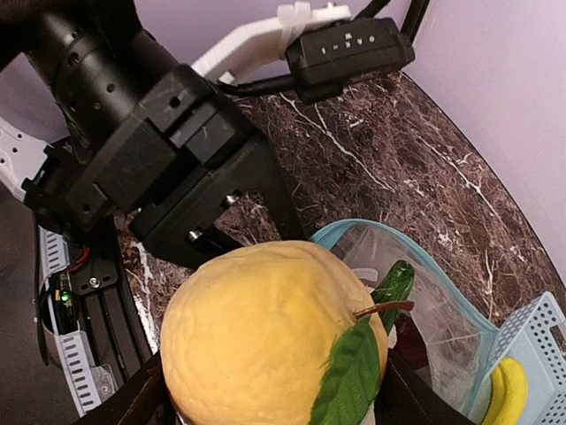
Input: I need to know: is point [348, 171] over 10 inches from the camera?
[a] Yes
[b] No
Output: a
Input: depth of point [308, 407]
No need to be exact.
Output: 2 inches
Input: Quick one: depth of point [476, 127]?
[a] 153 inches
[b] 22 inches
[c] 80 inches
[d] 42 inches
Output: b
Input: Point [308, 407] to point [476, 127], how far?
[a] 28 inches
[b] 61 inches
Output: a
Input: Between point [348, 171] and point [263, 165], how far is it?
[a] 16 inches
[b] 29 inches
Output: a
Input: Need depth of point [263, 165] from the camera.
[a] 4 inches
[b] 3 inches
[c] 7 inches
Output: a
